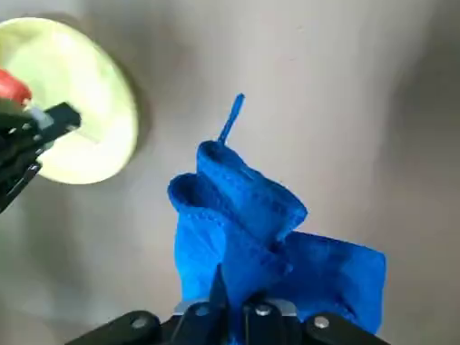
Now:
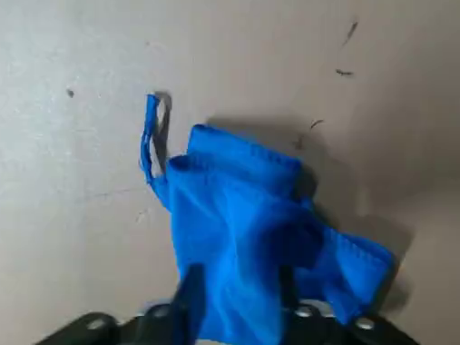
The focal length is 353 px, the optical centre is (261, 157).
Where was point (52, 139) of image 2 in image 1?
[392, 43]
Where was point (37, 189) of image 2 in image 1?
[370, 81]
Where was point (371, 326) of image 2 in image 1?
on the gripper
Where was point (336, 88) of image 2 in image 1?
out of view
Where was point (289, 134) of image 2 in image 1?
out of view
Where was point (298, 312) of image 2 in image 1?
on the gripper
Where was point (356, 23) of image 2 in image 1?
out of view
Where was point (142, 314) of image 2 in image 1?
on the gripper
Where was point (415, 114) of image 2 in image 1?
out of view
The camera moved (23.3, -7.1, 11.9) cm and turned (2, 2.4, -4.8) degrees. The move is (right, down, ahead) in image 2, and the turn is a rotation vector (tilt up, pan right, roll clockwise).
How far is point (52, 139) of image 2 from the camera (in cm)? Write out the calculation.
In image 1: (392, 43)
Lens distortion: small
Without the rotation = (392, 43) rotated by (-2, -2.4, 4.8) degrees = (383, 68)
Shift in x = 383 - 52 = 331 px
Pixels from centre = 383 - 261 = 122 px
Depth = (focal length * move right - pixels from centre * move ahead) / shift = (353 * 23.3 - 122 * 11.9) / 331 = (8224.9 - 1451.8) / 331 = 6773.1 / 331 = 20.5 cm
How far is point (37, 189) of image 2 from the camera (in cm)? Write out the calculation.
In image 1: (370, 81)
Lens distortion: small
Without the rotation = (370, 81) rotated by (-2, -2.4, 4.8) degrees = (359, 103)
Shift in x = 359 - 37 = 322 px
Pixels from centre = 359 - 261 = 98 px
Depth = (focal length * move right - pixels from centre * move ahead) / shift = (353 * 23.3 - 98 * 11.9) / 322 = (8224.9 - 1166.2) / 322 = 7058.7 / 322 = 21.9 cm
